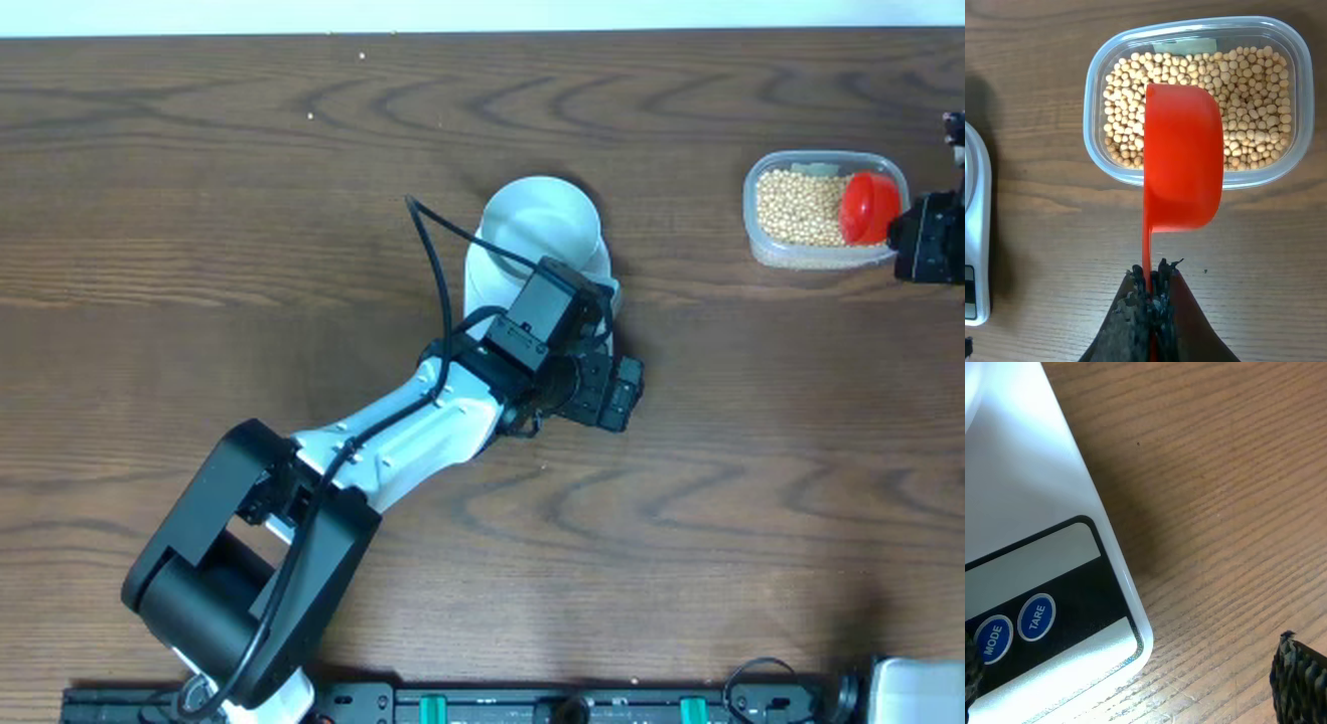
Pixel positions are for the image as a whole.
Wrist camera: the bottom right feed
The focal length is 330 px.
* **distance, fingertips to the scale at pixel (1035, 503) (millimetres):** 54
